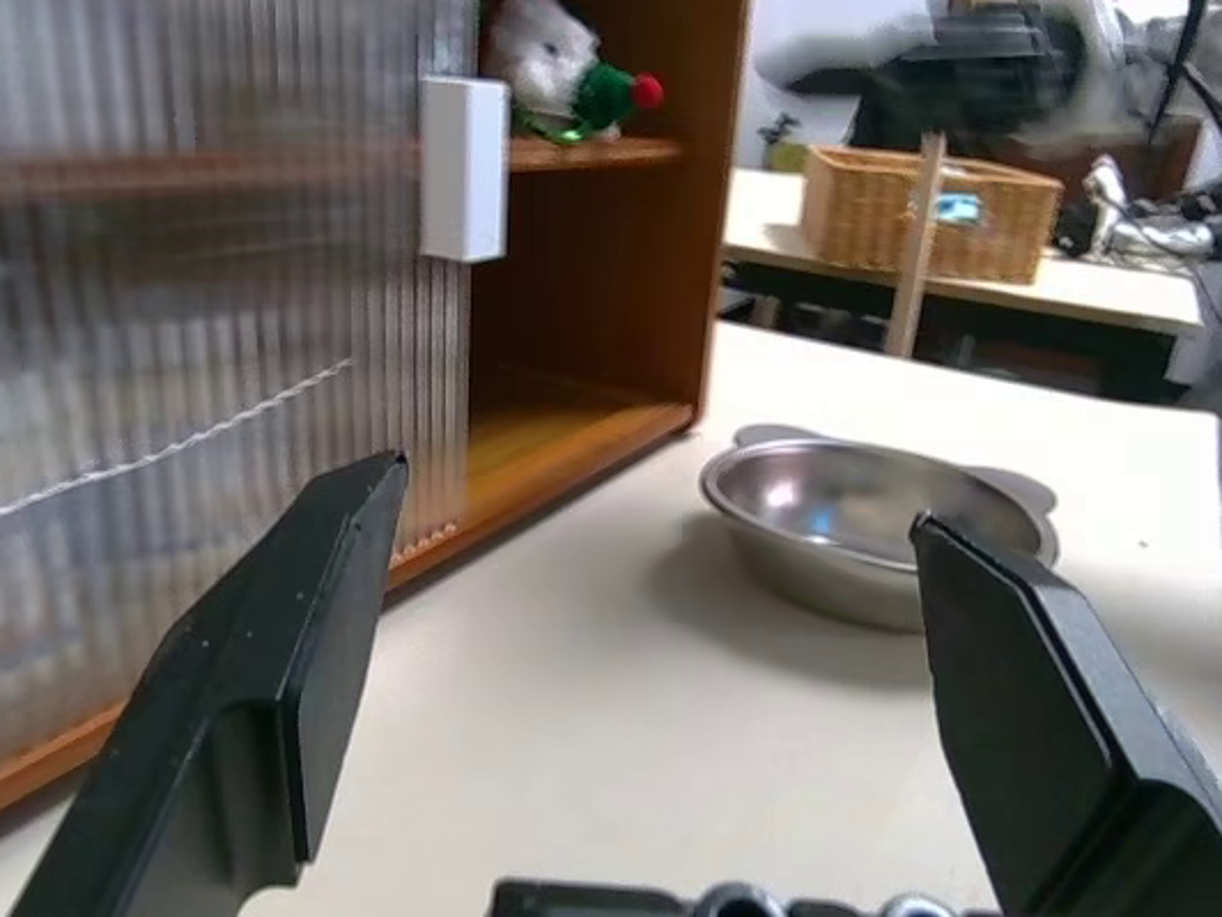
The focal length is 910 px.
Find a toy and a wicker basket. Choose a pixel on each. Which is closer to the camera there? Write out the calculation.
Toy: pixel (570, 95), depth ≈ 39.4 cm
Wicker basket: pixel (862, 187), depth ≈ 104.9 cm
Comparison: 39.4 < 104.9
Closer to the camera: toy
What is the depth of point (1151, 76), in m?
0.364
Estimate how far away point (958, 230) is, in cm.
105.2
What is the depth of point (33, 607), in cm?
23.3
